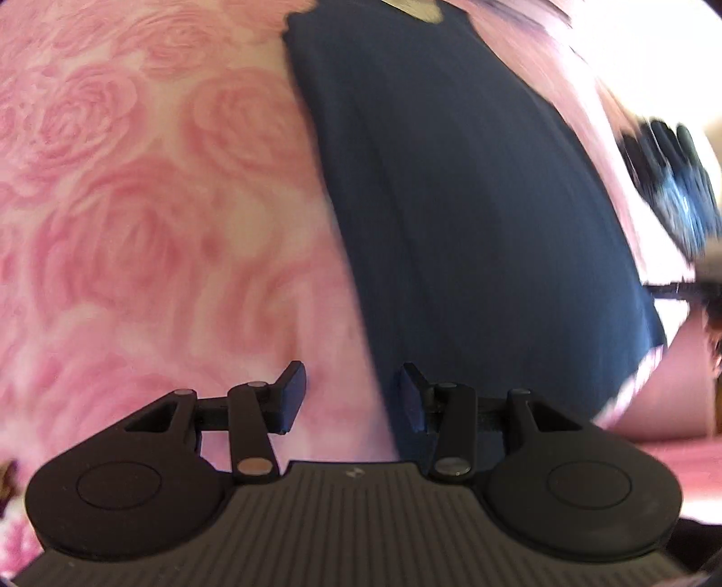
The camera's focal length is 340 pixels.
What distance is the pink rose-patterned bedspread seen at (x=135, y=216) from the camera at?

0.149 m

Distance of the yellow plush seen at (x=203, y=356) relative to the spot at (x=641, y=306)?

Not in the image

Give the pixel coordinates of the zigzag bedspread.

Not visible

